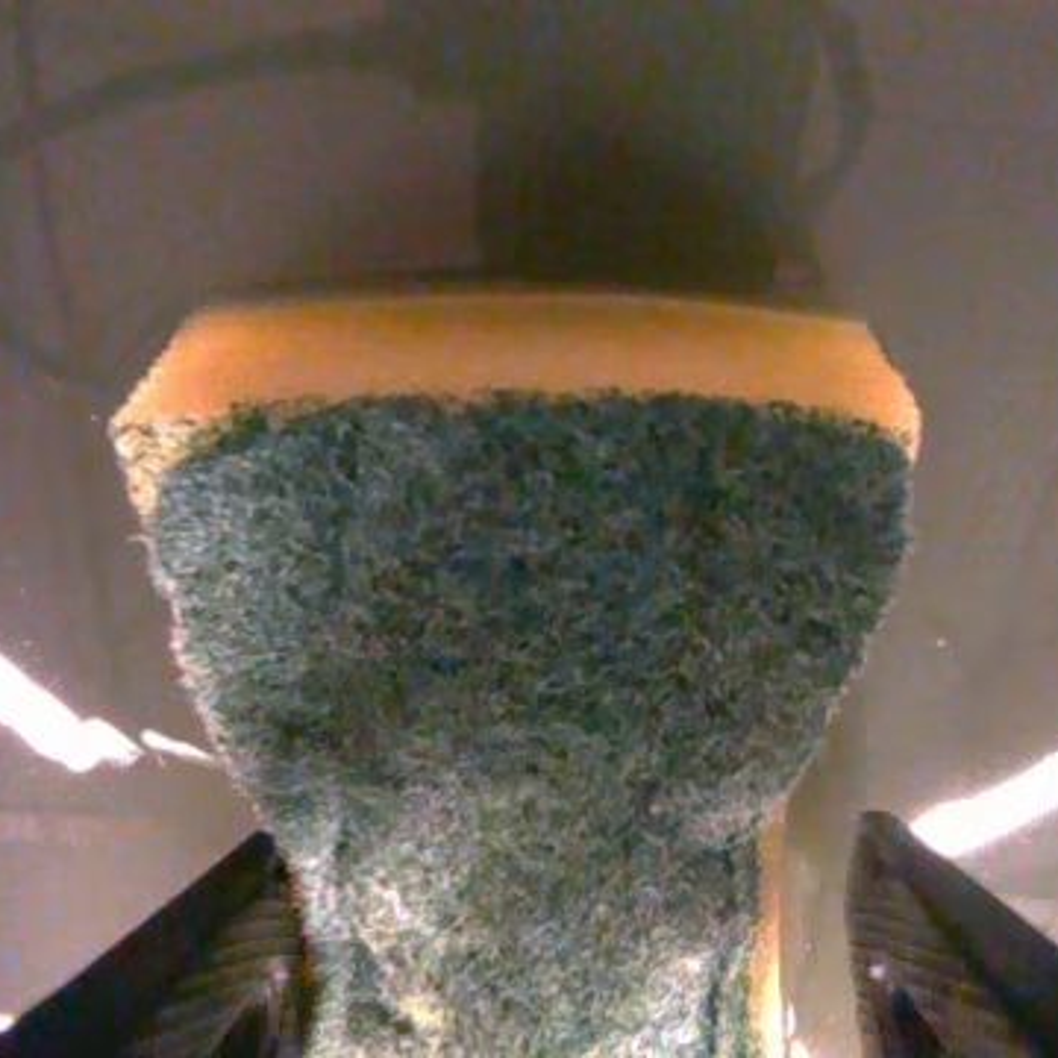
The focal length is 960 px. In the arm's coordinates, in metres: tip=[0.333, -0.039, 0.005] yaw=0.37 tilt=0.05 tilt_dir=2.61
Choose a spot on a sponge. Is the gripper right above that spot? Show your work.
Sponge: at (521, 504)
Where the gripper would land: (578, 868)
Offset right in the image ≈ -0.003 m
Offset up in the image ≈ 0.046 m
Image right, in the arm's axes = (cos(yaw), sin(yaw)) = (cos(0.37), sin(0.37)) = (0.932, 0.362)
Image up, in the arm's axes = (-sin(yaw), cos(yaw)) = (-0.362, 0.932)
Move = offset right × image right + offset up × image up = -0.003 × (0.932, 0.362) + 0.046 × (-0.362, 0.932) = (-0.019, 0.042) m
Target = tip + move = (0.333, -0.039) + (-0.019, 0.042) = (0.314, 0.003) m
Distance to move = √((-0.019)² + 0.042²) = 0.046 m
Lined up (within 0.02 m)? 0.046 ≥ 0.02, so no
